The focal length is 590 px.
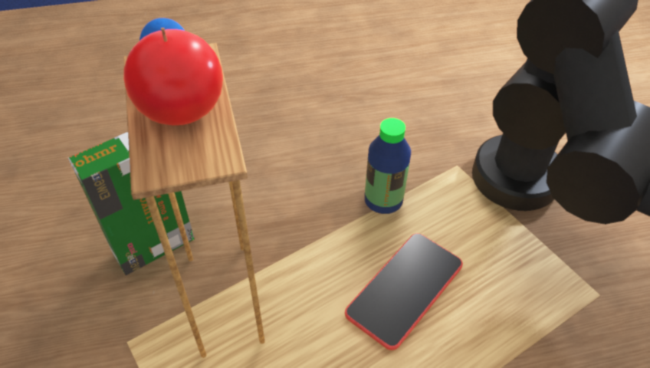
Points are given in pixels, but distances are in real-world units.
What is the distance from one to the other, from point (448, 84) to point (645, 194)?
1.407ft

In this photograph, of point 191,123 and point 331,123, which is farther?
point 331,123

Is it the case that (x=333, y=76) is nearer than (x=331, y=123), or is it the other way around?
(x=331, y=123)

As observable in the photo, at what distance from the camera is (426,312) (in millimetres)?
685

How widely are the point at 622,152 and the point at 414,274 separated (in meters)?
0.270

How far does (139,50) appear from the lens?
41.9 centimetres

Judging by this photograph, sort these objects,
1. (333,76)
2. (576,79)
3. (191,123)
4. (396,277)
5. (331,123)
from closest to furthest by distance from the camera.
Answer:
1. (191,123)
2. (576,79)
3. (396,277)
4. (331,123)
5. (333,76)

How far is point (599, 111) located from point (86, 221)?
628 mm

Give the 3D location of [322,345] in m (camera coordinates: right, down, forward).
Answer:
(-0.003, 0.181, 0.659)

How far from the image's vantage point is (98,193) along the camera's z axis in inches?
23.95

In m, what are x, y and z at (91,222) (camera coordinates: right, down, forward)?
(-0.306, 0.051, 0.771)

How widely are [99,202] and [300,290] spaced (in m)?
0.250

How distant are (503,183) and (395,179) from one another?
154 millimetres

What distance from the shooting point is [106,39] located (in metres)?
1.037

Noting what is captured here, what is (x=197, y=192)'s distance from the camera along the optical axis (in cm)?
80.7

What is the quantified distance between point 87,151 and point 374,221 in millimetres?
362

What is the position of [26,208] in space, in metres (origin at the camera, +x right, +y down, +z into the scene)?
(-0.399, 0.033, 0.786)

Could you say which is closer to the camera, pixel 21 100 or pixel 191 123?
pixel 191 123

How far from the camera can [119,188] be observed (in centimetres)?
62.2

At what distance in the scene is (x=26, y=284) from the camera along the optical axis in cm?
70.9

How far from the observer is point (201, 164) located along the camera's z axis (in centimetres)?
43.2

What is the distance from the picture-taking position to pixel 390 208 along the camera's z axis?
2.543ft

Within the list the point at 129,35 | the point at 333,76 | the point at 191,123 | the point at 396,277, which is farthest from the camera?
the point at 129,35
